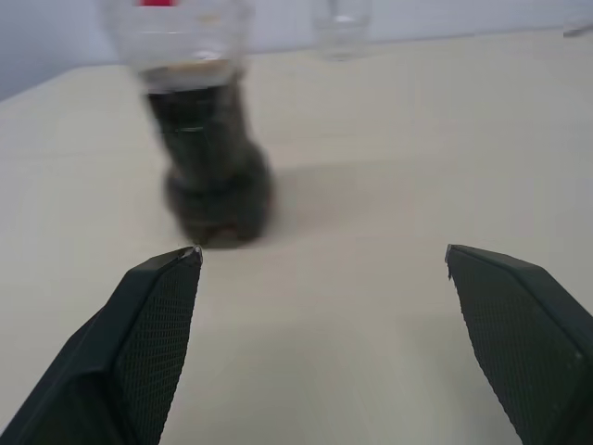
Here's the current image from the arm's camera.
Q1. Point (x=160, y=326) is how far from the camera (millimeters)?
A1. 72 millimeters.

Q2. Compute the depth of point (x=303, y=420) in camera coordinates. [millimeters]
A2. 98 millimeters.

Q3. Give the depth of point (x=476, y=273) relative to the camera. [millimeters]
A3. 87 millimeters.

Q4. the camera and point (x=190, y=220) less than 75 millimeters apart? Reply YES or NO.
A4. NO.

Q5. Compute the depth of point (x=271, y=423) in camera coordinates. [millimeters]
A5. 93 millimeters.

Q6. Calculate the distance from point (x=129, y=289) to point (x=476, y=273). [millimeters]
A6. 77 millimeters.

Q7. the depth at point (x=500, y=266) (millimeters)?
A7. 77 millimeters.

